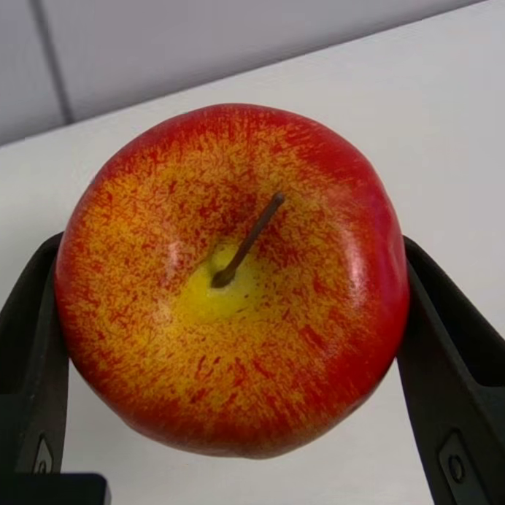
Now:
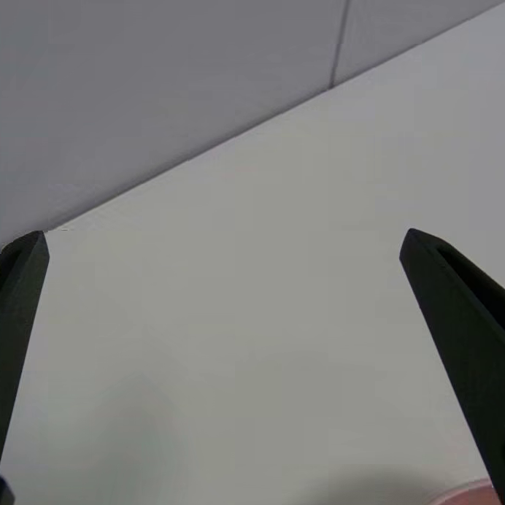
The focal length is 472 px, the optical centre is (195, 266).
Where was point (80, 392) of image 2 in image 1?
hidden
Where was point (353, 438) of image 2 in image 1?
out of view
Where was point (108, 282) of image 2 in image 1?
hidden
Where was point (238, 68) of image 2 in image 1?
out of view
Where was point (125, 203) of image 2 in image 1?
[298, 69]
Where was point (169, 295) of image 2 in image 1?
hidden
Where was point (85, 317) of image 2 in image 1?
hidden
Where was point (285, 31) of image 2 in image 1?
out of view
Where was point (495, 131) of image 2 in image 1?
out of view
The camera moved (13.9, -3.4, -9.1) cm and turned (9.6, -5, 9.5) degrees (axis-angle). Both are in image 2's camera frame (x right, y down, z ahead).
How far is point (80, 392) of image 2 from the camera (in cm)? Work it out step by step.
In image 1: hidden, so can't triangulate
Depth ≈ 32.7 cm
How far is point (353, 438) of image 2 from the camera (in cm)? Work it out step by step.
In image 1: out of view, so can't triangulate
Depth ≈ 29.4 cm
